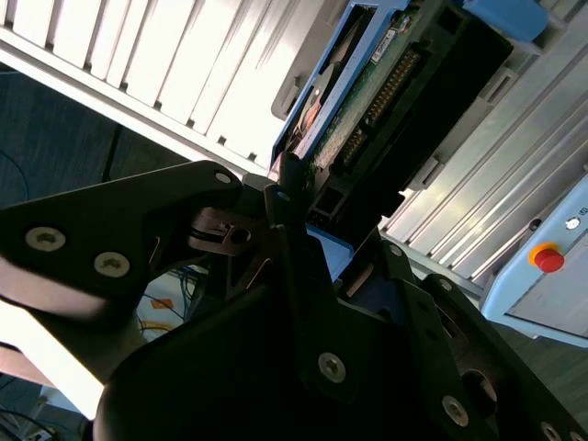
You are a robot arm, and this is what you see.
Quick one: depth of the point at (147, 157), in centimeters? Its depth is about 132.1 cm.
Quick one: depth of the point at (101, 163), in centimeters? Its depth is about 133.8 cm.
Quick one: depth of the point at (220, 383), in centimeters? Its depth is about 6.1 cm.
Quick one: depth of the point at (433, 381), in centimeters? Its depth is about 7.4 cm.
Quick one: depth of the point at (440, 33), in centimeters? Its depth is about 10.3 cm.
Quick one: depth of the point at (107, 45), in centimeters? Its depth is about 37.5 cm.
